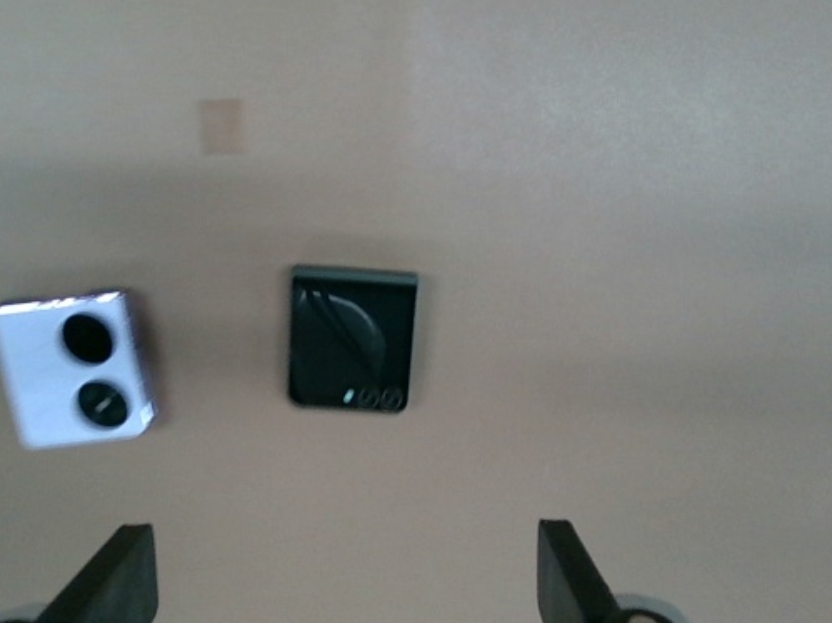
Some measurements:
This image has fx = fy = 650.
Query: Should the operator aim the camera further right or left to frame the lavender phone seen at (74, 367) in the middle?
Result: left
Query: Scanning the image right to left, which of the flip phone seen at (354, 338) or the lavender phone seen at (74, 367) would the arm reach last?
Result: the lavender phone
